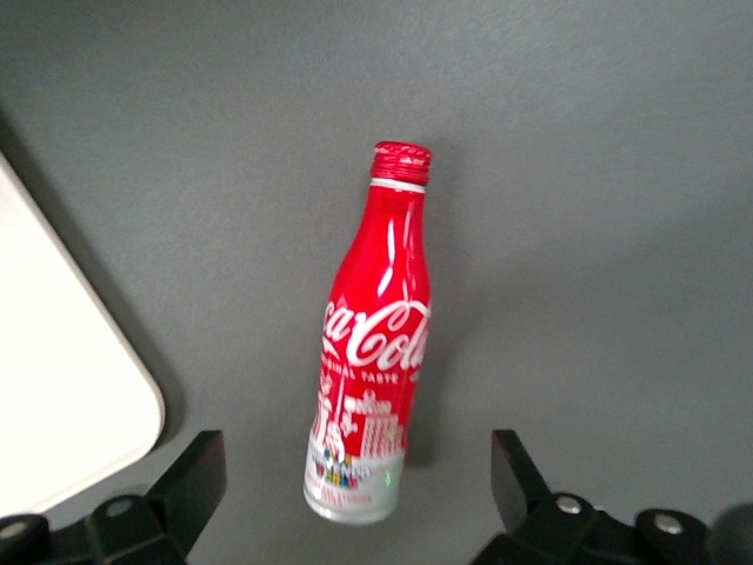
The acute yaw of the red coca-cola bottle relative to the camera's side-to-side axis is 81°.
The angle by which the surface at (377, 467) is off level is 25°.
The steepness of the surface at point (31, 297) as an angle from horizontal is 1°.
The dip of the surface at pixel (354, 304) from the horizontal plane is 24°.
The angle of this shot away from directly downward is 10°.
